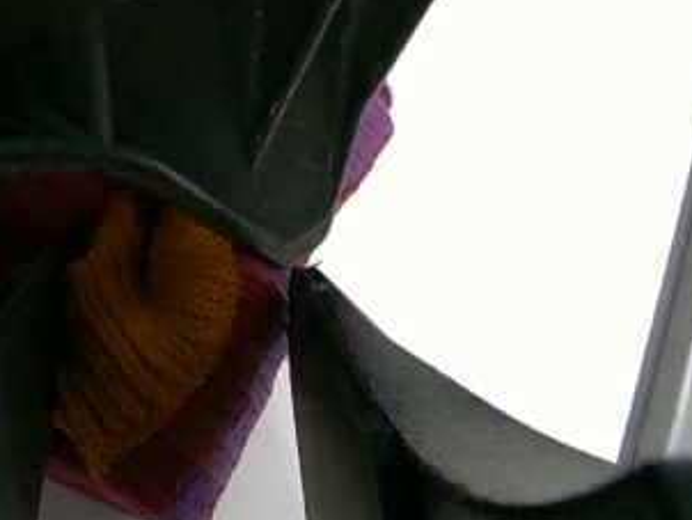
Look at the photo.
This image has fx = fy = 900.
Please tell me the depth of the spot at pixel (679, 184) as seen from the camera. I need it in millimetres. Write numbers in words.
Two hundred seventy-seven millimetres
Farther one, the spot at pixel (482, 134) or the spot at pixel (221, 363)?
The spot at pixel (482, 134)
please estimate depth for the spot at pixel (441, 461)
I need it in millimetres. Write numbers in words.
Seventy-five millimetres
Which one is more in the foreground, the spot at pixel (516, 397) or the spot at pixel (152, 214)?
The spot at pixel (152, 214)
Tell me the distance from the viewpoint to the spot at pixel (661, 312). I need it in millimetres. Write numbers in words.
Two hundred sixty-five millimetres
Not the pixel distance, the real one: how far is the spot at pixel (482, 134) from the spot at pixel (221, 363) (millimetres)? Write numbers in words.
One hundred eight millimetres
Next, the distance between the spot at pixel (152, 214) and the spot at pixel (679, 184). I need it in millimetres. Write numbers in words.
One hundred eighty millimetres
